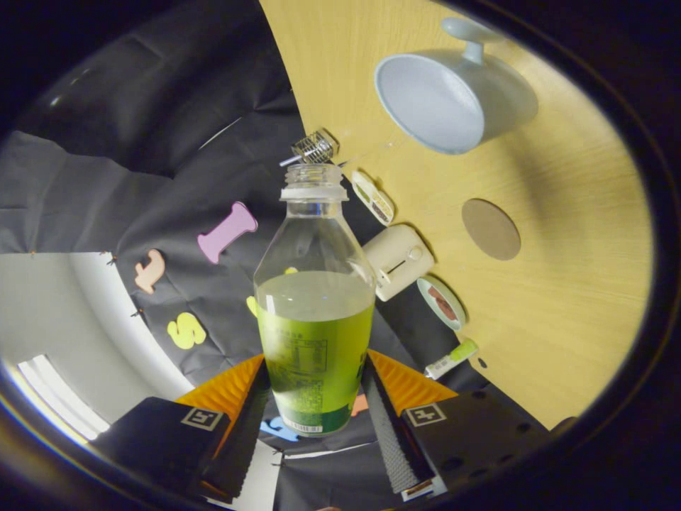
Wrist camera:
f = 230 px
Between the spot at pixel (353,298) and the spot at pixel (245,165), the lens is nearest to the spot at pixel (353,298).
Relative to the camera, the spot at pixel (316,320) sits at a depth of 90 millimeters.
The spot at pixel (245,165) and the spot at pixel (353,298) sit about 943 millimeters from each other.
From the spot at pixel (282,154) to the spot at pixel (155,328) it is 1190 millimeters.
From the viewpoint of this photo, the spot at pixel (184,331) is 865 millimeters away.
